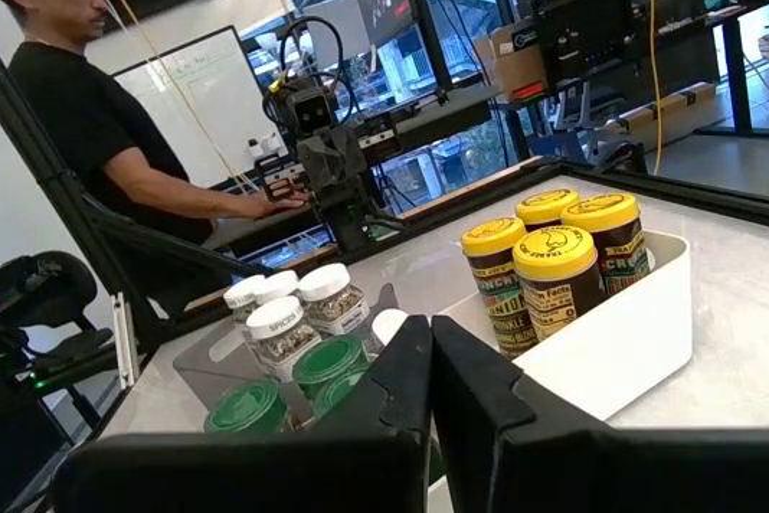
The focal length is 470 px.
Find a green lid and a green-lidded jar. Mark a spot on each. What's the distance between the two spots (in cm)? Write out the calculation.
Green lid: pixel (251, 409), depth ≈ 25.5 cm
Green-lidded jar: pixel (337, 356), depth ≈ 26.5 cm
Gap in the image plane ≈ 5.4 cm
Depth gap = 26.5 - 25.5 = 1.0 cm
Straight-line distance = sqrt(gap in the image plane^2 + depth gap^2) = sqrt(5.4^2 + 1.0^2) = 5.5 cm
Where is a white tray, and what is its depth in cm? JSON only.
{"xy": [625, 346], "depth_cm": 27.9}
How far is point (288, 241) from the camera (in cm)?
111.4
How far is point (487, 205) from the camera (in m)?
0.786
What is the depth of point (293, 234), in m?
1.106
